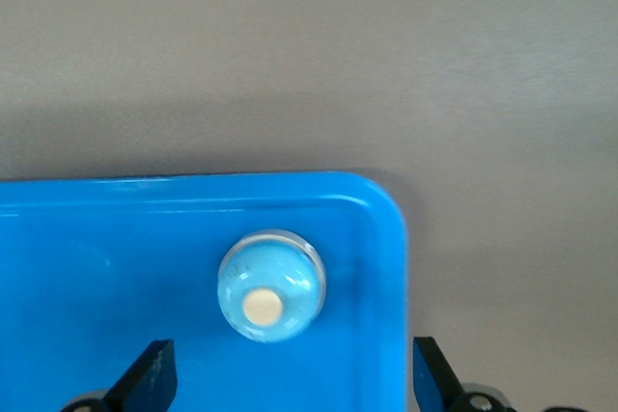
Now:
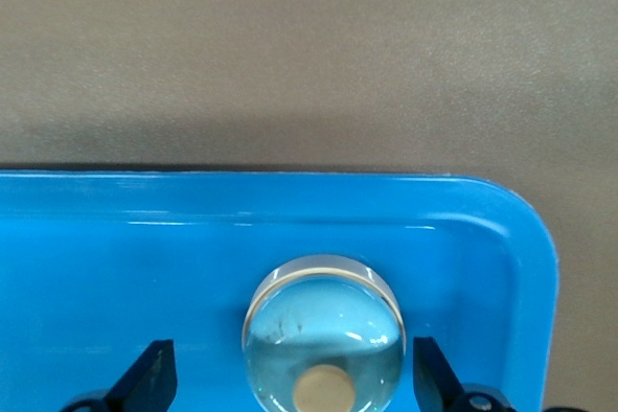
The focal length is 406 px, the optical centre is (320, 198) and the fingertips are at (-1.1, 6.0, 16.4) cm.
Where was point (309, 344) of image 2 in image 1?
[255, 279]
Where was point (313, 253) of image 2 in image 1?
[263, 228]
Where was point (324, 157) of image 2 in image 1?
[265, 165]
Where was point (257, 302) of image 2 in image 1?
[226, 260]
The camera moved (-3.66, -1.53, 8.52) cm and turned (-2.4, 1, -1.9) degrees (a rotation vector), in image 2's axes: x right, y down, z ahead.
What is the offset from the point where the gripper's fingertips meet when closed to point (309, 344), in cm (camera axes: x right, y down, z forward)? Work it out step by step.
In image 1: (255, 279)
Lens distortion: small
Without the rotation = (255, 279) rotated by (2.4, -1, 1.9) degrees = (246, 259)
Shift in y = 259 − 344 = -85 px
Pixels from centre = 259 − 198 = 61 px
Depth = (focal length × move down − pixels from centre × move ahead) / shift = (406 × (-1.53) − 61 × 8.52) / (-85) = (-621.18 − 519.72) / (-85) = -1140.9 / (-85) = 13.4 cm
Right of the camera = (x − centre x) × depth / focal length = (309 − 320) × 13.4 / 406 = -0.4 cm
Down from the camera = (y − centre y) × depth / focal length = (344 − 198) × 13.4 / 406 = 4.8 cm
From the fingertips = (right, down, depth) − fingertips = (-0.4, 4.8, 13.4) − (-1.1, 6.0, 16.4) = (0.7, -1.2, -3.0) cm
If I closed now, would that point be between the fingertips? maybe
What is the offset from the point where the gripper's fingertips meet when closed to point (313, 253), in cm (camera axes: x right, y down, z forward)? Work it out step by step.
In image 1: (263, 228)
Lens distortion: small
Without the rotation = (263, 228) rotated by (2.4, -1, 1.9) degrees = (255, 209)
Shift in x = 255 − 313 = -58 px
Pixels from centre = 255 − 320 = -65 px
Depth = (focal length × move right − pixels from centre × move ahead) / shift = (406 × (-3.66) − (-65) × 8.52) / (-58) = (-1485.96 − (-553.8)) / (-58) = -932.16 / (-58) = 16.1 cm
Right of the camera = (x − centre x) × depth / focal length = (313 − 320) × 16.1 / 406 = -0.3 cm
Down from the camera = (y − centre y) × depth / focal length = (253 − 198) × 16.1 / 406 = 2.2 cm
From the fingertips = (right, down, depth) − fingertips = (-0.3, 2.2, 16.1) − (-1.1, 6.0, 16.4) = (0.8, -3.8, -0.3) cm
If I closed now, would that point be between the fingertips? no
